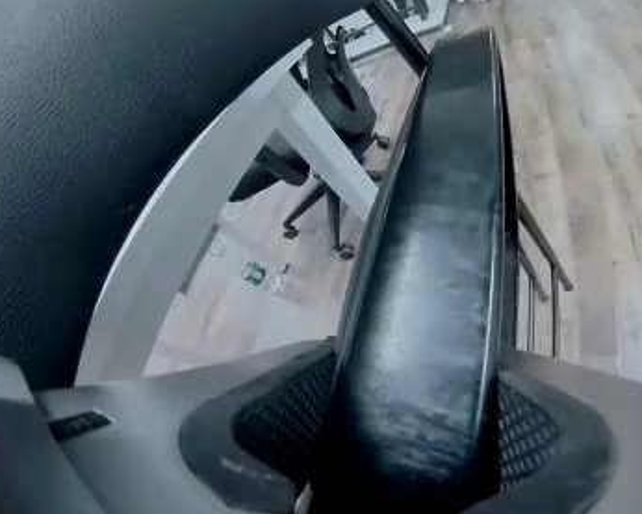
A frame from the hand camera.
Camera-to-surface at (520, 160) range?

791 mm from the camera.

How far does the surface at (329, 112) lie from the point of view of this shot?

About 738 mm.

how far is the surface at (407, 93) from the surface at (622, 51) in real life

Somewhere around 1237 mm.

